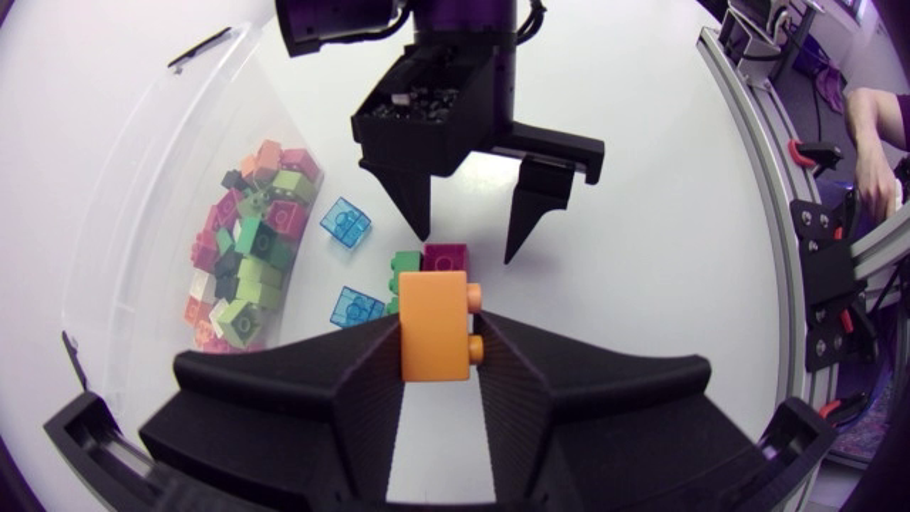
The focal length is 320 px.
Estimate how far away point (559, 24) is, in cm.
34.8
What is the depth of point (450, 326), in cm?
8.8
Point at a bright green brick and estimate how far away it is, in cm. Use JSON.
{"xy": [258, 272], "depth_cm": 23.3}
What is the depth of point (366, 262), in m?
0.27
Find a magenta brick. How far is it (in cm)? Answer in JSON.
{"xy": [444, 255], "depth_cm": 23.9}
